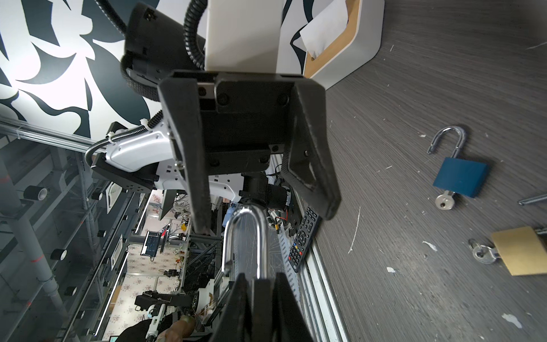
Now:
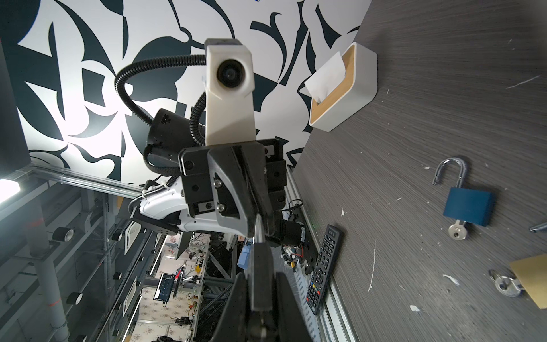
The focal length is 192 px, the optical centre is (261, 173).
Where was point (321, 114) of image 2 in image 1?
[316, 71]
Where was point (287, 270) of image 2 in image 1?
[270, 232]
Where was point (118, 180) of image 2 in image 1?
[88, 137]
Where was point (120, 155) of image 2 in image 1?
[86, 107]
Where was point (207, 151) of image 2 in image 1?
moved
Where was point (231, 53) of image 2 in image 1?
moved
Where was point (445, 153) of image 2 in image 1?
[445, 120]
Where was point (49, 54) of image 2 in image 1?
out of view
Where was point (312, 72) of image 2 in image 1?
[308, 19]
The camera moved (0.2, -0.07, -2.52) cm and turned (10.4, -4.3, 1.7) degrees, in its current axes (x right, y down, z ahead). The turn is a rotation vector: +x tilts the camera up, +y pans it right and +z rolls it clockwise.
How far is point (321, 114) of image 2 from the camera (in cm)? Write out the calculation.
Same point in image 1: (316, 71)
Lens distortion: small, but non-square pixels can throw off triangulation
Depth ≈ 49.1 cm
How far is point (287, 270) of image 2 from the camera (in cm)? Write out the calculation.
Same point in image 1: (270, 232)
Lens distortion: small
Corrected for the turn = (270, 232) rotated by (-10.4, 4.3, -1.7) degrees = (288, 273)
Shift in y = 273 - 270 = 3 px, too small to triangulate
Depth ≈ 57.6 cm
